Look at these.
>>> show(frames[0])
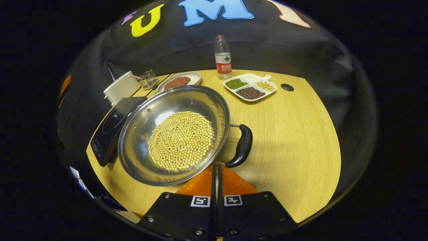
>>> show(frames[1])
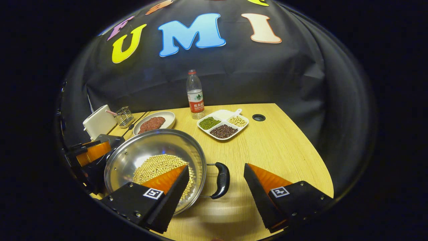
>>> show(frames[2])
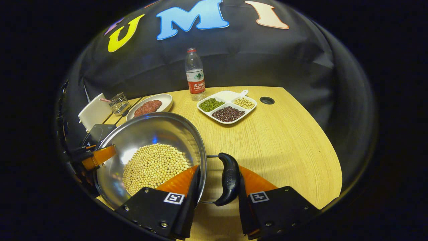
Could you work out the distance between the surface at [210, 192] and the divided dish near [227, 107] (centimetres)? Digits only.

26.0

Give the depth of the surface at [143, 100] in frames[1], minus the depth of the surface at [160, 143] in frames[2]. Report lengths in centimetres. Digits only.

33.1

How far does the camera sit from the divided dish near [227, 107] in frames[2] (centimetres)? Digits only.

32.2

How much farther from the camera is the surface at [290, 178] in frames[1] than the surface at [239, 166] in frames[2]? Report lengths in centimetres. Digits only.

4.1

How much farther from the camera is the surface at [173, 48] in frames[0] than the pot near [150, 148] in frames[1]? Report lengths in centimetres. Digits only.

16.7

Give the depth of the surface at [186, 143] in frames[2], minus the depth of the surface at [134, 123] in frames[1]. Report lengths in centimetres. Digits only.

-25.4

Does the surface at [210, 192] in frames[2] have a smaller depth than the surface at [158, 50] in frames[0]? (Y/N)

Y

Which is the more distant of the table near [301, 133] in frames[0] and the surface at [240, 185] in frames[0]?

table near [301, 133] in frames[0]

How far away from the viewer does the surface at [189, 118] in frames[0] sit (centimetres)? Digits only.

26.5

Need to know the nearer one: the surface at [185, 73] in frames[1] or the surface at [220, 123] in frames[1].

surface at [220, 123] in frames[1]

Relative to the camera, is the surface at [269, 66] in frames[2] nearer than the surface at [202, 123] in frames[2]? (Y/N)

N

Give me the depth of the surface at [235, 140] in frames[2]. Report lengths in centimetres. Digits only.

23.3

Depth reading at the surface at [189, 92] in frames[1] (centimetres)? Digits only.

39.6

